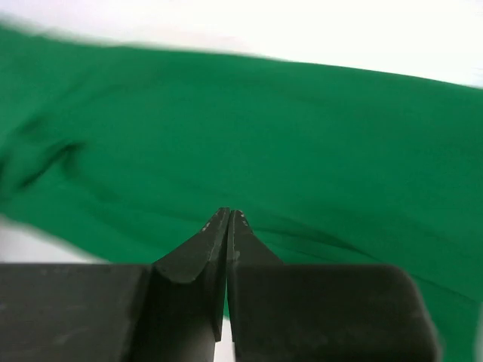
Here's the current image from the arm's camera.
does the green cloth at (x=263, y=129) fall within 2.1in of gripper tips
No
